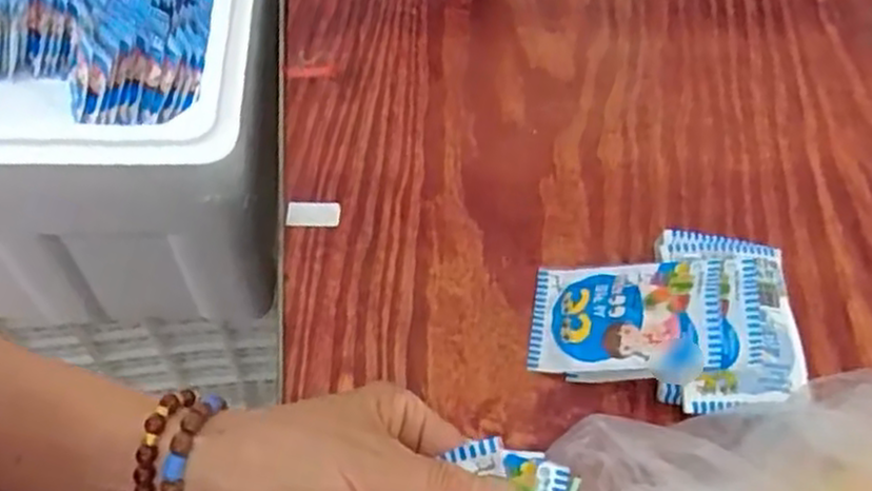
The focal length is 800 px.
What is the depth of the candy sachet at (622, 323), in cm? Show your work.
Edges: (529, 330), (720, 330)
Real size ≈ 10.6 cm
Size in the image = 720 - 529 = 191 px
Distance from the camera = focal length × real size / size in the image = 800 × 10.6 / 191 = 44.4 cm
